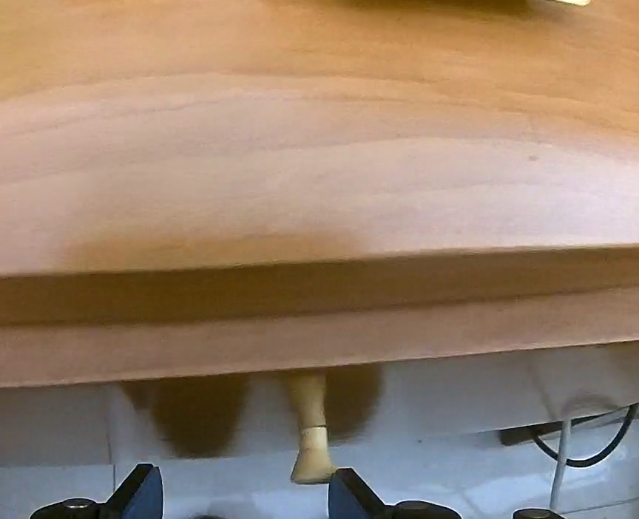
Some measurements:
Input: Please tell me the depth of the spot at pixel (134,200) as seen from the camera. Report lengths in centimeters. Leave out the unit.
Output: 7.3
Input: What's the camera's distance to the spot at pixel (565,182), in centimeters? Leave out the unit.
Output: 8.9
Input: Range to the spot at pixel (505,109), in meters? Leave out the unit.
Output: 0.092
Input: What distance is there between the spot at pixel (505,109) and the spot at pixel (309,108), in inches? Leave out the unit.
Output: 1.4
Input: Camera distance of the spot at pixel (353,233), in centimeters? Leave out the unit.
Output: 7.8
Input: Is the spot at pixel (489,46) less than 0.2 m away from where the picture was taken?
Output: yep
